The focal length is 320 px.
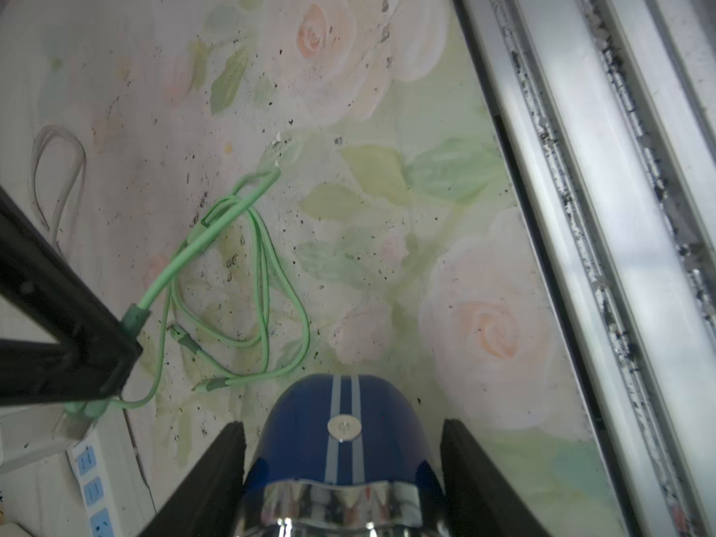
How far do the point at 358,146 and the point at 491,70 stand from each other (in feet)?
0.250

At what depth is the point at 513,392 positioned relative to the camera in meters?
0.156

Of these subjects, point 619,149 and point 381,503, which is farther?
point 619,149

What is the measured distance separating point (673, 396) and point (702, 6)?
139 millimetres

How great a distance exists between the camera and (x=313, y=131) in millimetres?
205

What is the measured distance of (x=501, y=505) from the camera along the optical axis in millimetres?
63

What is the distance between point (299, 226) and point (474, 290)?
0.113 meters

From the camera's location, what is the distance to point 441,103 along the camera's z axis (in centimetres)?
17.0

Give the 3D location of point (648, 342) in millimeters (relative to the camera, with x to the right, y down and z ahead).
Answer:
(115, 27, 134)

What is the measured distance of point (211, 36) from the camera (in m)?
0.248

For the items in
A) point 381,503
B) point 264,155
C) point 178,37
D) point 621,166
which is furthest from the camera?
point 178,37

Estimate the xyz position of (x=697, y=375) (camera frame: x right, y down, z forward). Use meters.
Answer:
(0.127, 0.037, 0.127)

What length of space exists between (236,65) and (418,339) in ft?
0.733

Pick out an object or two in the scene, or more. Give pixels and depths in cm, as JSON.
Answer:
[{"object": "alu rail", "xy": [645, 278], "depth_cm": 13.4}, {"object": "electric shaver", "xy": [340, 450], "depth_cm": 8.1}]

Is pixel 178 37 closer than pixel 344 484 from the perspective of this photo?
No

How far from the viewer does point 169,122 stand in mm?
272

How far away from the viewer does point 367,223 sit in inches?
7.42

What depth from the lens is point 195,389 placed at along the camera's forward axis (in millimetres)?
255
